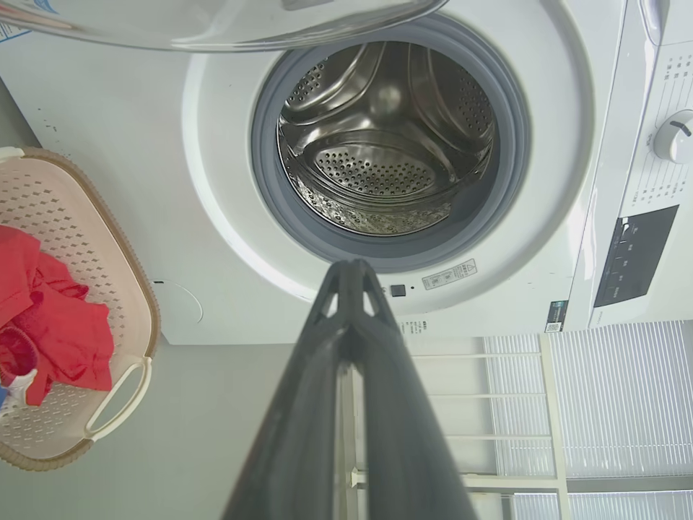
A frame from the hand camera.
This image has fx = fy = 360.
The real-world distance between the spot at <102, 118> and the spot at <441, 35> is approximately 42cm.
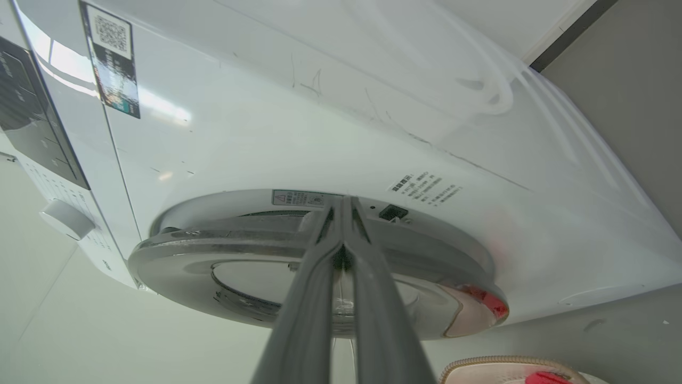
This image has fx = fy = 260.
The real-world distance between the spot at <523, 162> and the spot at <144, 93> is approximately 30cm.
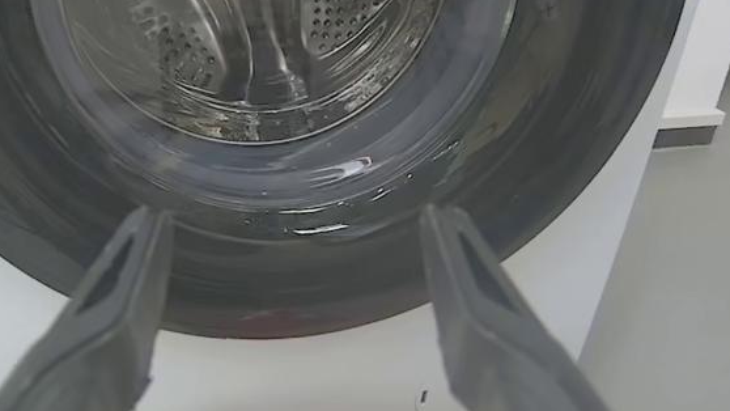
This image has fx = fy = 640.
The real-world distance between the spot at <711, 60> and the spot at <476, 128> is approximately 101cm.
